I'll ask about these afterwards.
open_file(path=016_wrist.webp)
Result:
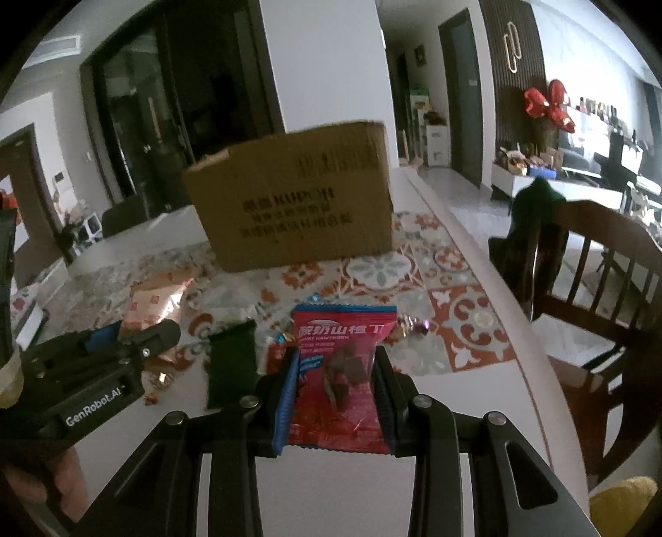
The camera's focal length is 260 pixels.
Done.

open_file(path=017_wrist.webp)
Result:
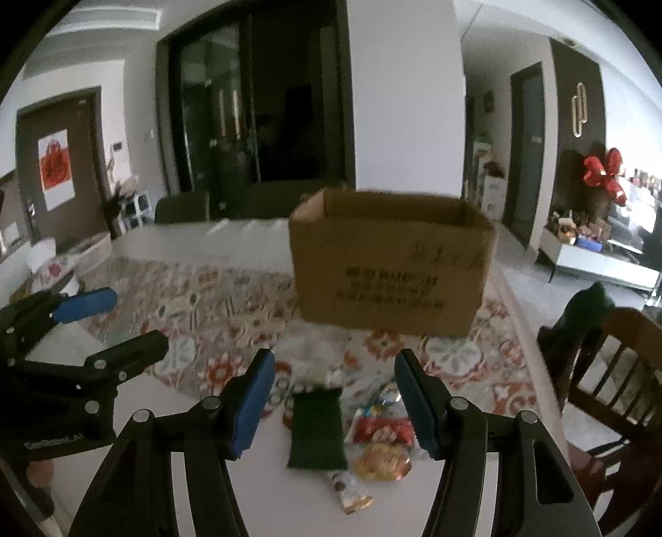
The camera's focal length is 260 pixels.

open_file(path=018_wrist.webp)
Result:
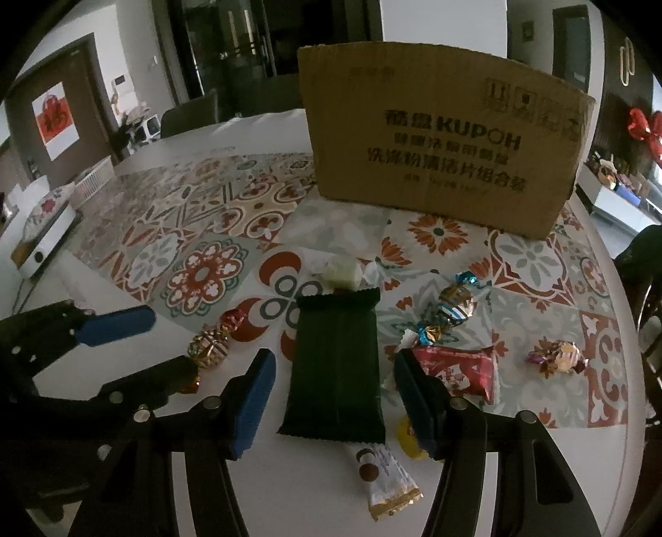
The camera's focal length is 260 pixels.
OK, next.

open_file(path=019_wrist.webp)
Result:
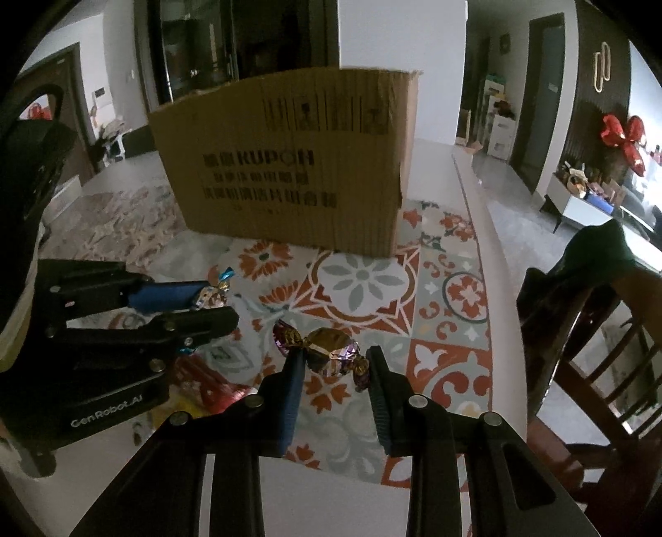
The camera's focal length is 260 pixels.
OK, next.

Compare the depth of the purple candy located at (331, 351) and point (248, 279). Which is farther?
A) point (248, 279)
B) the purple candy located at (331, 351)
A

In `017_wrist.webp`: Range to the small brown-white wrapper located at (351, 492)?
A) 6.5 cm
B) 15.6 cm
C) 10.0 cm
B

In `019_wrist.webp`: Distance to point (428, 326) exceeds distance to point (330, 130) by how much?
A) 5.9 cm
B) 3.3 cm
B

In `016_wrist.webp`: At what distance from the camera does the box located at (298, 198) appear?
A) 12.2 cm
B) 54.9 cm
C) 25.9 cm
C

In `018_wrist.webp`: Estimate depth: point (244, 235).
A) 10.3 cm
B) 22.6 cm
B

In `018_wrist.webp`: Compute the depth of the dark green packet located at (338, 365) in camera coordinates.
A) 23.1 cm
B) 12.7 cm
B

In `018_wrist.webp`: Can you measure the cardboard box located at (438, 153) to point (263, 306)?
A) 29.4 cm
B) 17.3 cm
B

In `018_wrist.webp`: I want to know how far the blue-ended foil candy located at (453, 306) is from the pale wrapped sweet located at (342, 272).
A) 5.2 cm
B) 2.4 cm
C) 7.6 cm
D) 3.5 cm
C

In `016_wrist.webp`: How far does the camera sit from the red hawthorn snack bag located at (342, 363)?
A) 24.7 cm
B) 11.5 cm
B

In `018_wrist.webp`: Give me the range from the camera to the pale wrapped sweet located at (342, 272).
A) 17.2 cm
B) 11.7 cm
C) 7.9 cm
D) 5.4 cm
A

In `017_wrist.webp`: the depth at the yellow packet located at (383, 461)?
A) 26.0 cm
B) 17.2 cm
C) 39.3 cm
B

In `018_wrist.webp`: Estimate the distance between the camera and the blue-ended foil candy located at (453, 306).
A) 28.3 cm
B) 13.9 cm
B

